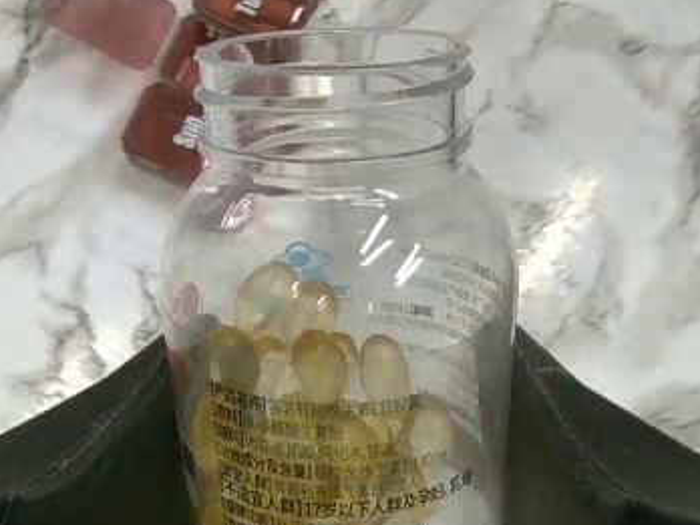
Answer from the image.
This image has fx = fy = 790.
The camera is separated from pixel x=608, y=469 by 79 mm.
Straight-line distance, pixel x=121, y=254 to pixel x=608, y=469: 229 mm.
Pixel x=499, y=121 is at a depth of 315 mm.
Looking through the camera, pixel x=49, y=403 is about 269 mm away.
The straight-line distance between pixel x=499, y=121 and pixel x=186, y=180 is 128 mm.
